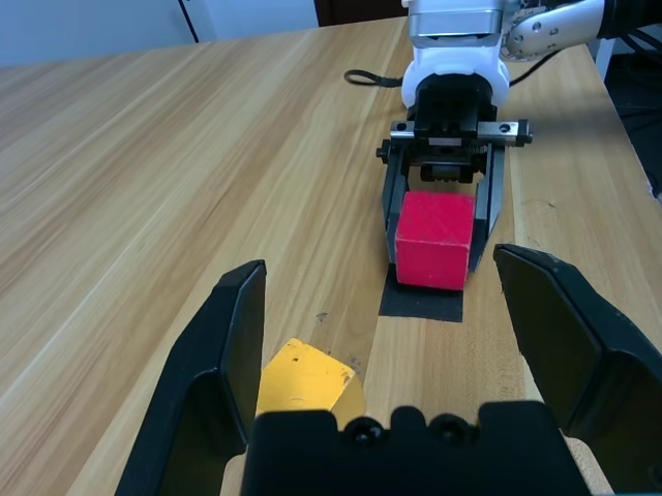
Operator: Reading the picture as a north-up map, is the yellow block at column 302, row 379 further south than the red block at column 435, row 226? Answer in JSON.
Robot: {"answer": "yes"}
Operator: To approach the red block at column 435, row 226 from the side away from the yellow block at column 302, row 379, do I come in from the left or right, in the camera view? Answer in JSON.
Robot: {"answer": "right"}
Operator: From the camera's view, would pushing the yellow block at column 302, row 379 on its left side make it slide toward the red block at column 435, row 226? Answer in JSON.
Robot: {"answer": "yes"}
